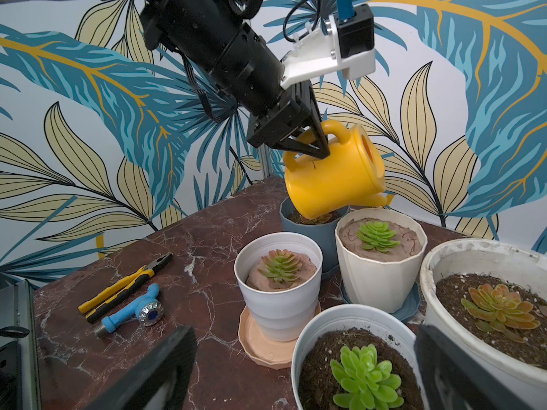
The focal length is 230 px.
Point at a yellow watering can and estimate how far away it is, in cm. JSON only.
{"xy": [333, 180], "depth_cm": 30.5}
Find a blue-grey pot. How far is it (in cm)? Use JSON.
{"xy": [301, 229], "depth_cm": 40.5}
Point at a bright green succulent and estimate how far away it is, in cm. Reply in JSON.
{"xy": [366, 377], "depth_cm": 20.6}
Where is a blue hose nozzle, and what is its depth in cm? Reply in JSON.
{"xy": [132, 313], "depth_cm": 41.8}
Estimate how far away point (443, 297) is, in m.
0.294
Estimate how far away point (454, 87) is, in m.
0.483
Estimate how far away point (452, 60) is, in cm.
46.9
